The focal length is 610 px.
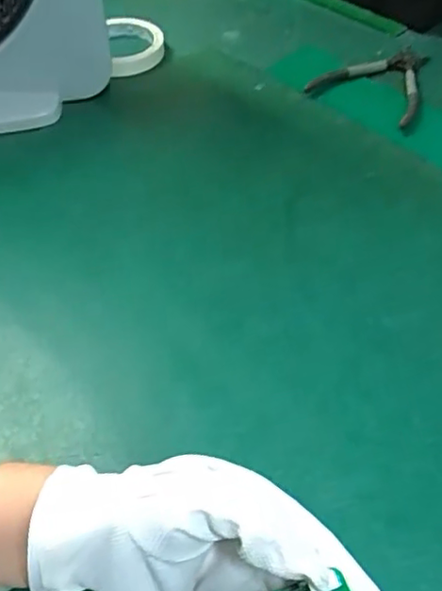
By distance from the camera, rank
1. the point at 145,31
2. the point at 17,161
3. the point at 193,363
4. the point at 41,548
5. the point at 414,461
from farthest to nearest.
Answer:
the point at 145,31 > the point at 17,161 > the point at 193,363 > the point at 414,461 > the point at 41,548

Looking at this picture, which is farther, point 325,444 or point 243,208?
point 243,208

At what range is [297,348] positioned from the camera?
1.381 feet

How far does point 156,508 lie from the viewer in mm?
246

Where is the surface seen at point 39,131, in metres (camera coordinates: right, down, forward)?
(-0.175, -0.157, 0.581)

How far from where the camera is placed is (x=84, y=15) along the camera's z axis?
0.62 m

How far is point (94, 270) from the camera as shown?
465 millimetres

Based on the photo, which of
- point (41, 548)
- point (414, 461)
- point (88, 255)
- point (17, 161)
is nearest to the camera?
point (41, 548)

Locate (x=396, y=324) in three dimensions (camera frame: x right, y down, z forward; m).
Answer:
(0.123, 0.021, 0.437)

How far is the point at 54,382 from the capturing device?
1.323 feet

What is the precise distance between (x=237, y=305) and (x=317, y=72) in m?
0.32

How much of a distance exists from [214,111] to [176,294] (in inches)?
9.34

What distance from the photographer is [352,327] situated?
433 millimetres

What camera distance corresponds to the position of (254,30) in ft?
2.36

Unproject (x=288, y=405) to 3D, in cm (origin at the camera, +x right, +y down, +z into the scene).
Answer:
(4.4, 7.1, 39.5)

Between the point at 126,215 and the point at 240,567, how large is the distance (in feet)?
1.02

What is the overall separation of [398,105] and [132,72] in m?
0.27

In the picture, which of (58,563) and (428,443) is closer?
(58,563)

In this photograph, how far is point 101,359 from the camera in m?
0.42

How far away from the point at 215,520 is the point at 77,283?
0.26 metres

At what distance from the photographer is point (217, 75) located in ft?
2.14

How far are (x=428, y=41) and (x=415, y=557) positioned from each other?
0.57 m

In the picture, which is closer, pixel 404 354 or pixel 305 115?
pixel 404 354
